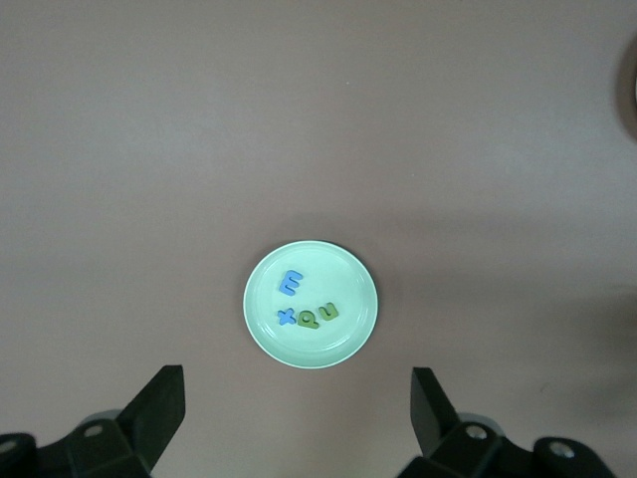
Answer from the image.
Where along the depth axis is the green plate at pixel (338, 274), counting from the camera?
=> 58.6 centimeters from the camera.
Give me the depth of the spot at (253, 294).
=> Looks like 58.3 centimeters.
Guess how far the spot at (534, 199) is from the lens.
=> Maybe 56.9 centimeters.
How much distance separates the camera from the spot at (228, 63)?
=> Somewhere near 53.7 centimeters.
